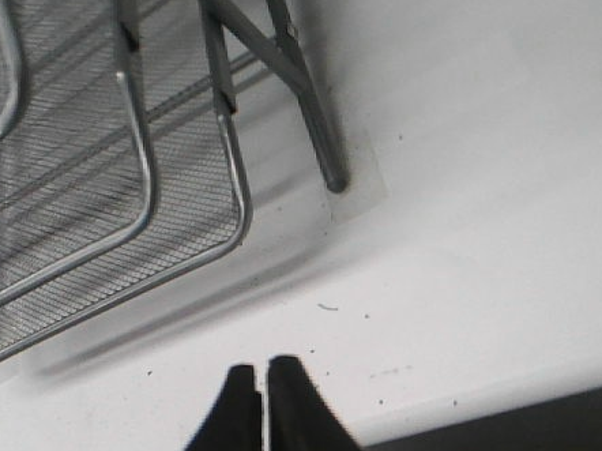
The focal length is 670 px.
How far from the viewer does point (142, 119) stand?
0.787ft

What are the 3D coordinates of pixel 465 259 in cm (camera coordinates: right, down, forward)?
(6.8, 1.4, 28.6)

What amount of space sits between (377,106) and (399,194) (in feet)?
0.157

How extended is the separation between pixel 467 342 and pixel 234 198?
0.114m

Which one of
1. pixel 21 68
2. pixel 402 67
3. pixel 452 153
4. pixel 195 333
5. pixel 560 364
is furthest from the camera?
pixel 195 333

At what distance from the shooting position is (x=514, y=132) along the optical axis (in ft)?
0.947

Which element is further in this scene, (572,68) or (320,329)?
(320,329)

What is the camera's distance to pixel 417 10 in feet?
1.090

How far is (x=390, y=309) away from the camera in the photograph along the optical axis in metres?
0.299

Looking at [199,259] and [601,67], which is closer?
[601,67]

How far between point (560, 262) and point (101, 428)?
0.261 m

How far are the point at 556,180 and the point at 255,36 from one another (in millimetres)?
144

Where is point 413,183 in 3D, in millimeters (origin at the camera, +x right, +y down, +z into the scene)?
(51, -19, 308)

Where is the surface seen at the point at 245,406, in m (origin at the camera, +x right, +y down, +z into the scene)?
(-0.008, 0.025, 0.094)

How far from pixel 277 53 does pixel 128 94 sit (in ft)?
0.340

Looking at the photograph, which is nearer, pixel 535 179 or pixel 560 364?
pixel 560 364

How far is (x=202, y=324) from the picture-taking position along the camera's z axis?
35.6cm

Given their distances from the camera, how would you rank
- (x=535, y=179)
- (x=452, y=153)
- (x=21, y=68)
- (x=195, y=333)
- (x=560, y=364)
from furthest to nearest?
(x=195, y=333) → (x=452, y=153) → (x=535, y=179) → (x=560, y=364) → (x=21, y=68)

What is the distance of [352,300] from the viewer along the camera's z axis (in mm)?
310

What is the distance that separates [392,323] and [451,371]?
3.2 cm

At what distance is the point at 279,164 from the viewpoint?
0.354m

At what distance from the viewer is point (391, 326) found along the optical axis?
0.972 ft

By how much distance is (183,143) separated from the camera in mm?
389
